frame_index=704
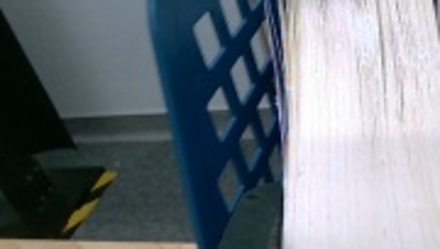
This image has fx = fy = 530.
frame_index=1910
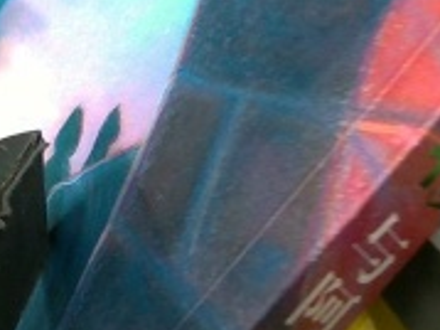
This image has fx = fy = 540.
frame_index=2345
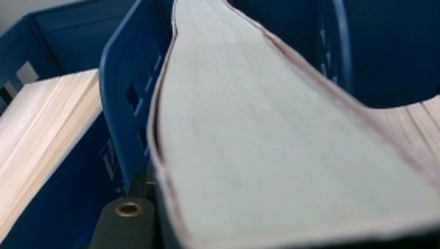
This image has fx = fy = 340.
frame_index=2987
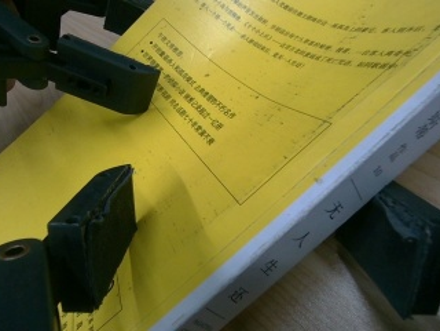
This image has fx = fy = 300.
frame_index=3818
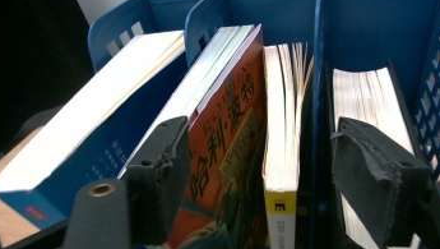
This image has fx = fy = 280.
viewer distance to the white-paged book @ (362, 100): 0.18 metres.
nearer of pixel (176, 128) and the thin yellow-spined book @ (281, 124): Pixel (176, 128).
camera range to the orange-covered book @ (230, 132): 0.19 metres.
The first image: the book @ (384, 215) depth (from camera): 0.09 metres.
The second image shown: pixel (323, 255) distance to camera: 0.08 metres.
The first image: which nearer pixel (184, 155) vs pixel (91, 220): Pixel (184, 155).
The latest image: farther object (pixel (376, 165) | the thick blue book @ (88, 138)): The thick blue book @ (88, 138).
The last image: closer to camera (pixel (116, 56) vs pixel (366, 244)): Pixel (366, 244).
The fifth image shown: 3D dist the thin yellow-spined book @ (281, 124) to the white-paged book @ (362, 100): 0.07 metres.
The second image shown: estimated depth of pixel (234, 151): 0.10 metres.
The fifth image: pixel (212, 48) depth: 0.20 metres.
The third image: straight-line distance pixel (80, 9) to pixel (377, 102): 0.18 metres.
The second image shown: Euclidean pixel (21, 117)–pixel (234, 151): 0.06 metres.
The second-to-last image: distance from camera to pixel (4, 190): 0.15 metres.
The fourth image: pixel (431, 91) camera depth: 0.08 metres.
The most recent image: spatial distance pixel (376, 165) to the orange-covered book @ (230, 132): 0.12 metres.
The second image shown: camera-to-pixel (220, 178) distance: 0.09 metres.
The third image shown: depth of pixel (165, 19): 0.19 metres.
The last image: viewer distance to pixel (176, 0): 0.26 metres.
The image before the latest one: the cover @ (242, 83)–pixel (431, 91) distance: 0.06 metres.
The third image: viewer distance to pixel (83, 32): 0.20 metres.
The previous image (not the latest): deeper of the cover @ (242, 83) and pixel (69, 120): Pixel (69, 120).
